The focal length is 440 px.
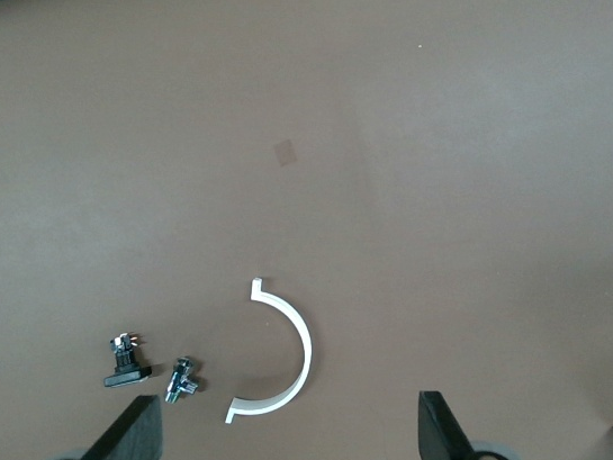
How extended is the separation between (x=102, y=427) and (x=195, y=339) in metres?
0.187

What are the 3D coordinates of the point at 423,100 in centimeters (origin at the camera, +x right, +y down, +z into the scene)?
(14.9, -16.5, 55.3)

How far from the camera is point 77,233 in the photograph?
59.7 centimetres

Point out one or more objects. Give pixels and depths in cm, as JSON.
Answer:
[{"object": "strip", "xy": [307, 353], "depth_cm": 56.4}]

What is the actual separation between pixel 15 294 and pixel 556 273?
0.729m

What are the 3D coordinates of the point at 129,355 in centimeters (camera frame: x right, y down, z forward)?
(-23.8, 17.1, 59.1)

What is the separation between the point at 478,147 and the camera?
55.1 cm

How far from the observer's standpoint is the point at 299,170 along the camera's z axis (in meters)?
0.571

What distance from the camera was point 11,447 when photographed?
622mm

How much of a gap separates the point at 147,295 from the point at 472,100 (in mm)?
498

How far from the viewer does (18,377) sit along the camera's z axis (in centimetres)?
61.5

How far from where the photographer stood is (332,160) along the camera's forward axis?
56.7 centimetres

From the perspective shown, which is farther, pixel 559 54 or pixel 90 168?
pixel 90 168

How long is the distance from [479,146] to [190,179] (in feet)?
1.238

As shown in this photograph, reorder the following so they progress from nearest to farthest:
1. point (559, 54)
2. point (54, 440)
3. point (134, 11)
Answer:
point (559, 54), point (134, 11), point (54, 440)

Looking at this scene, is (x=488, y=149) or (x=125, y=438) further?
(x=488, y=149)

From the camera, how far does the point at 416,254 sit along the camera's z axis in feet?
1.850

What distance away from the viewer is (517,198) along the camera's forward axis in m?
0.549
